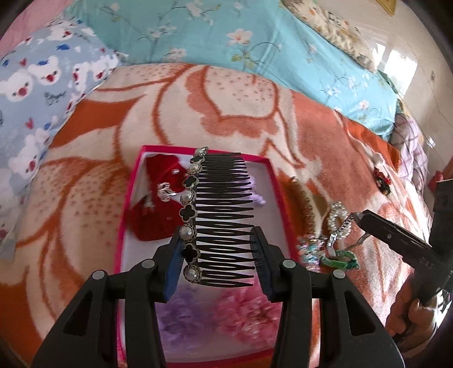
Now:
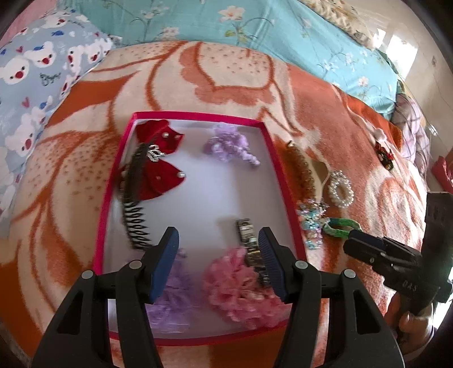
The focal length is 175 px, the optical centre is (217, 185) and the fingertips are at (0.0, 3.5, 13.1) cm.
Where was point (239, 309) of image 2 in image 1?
[246, 334]
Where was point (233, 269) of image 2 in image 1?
[239, 301]
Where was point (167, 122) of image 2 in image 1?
[177, 158]
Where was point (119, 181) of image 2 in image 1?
[131, 220]
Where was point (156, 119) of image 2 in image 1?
[165, 153]
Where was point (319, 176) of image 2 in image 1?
[319, 210]
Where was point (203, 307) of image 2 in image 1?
[213, 333]
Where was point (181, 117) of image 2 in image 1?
[190, 152]
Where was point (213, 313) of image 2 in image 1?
[222, 338]
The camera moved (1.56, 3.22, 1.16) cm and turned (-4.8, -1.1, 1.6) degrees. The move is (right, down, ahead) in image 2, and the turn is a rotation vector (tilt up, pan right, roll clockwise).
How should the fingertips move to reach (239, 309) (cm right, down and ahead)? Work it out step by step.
In image 1: (246, 334)
Lens distortion: too large to triangulate
Depth ≈ 11.6 cm
Right of the camera ≈ 1.8 cm
Down from the camera ≈ 10.2 cm
Offset = (right, down, depth) - fingertips = (1.8, 10.2, 11.6) - (0.0, 3.5, 13.1) = (1.8, 6.7, -1.5) cm
Would closing now pinch that exact spot? no
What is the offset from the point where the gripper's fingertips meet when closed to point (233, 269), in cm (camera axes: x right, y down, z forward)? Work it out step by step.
In image 1: (239, 301)
Lens distortion: too large to triangulate
Depth ≈ 13.8 cm
Right of the camera ≈ 1.3 cm
Down from the camera ≈ 7.2 cm
Offset = (right, down, depth) - fingertips = (1.3, 7.2, 13.8) - (0.0, 3.5, 13.1) = (1.3, 3.7, 0.7) cm
Would closing now pinch that exact spot? no
